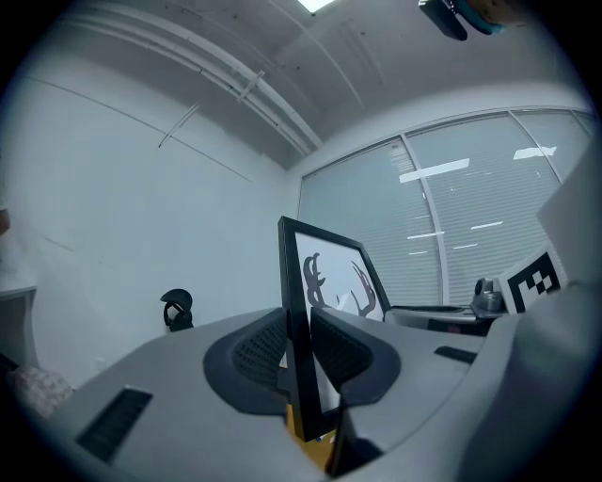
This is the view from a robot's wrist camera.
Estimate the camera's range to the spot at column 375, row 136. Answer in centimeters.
Somewhere near 111.9 cm.
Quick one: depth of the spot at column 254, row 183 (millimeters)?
1484 mm.
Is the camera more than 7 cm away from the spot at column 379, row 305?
yes
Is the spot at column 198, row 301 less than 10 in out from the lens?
no
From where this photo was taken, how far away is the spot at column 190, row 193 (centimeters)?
Close to 97.3 cm.
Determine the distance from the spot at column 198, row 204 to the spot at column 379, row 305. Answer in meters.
Around 1.345 m, point to point.
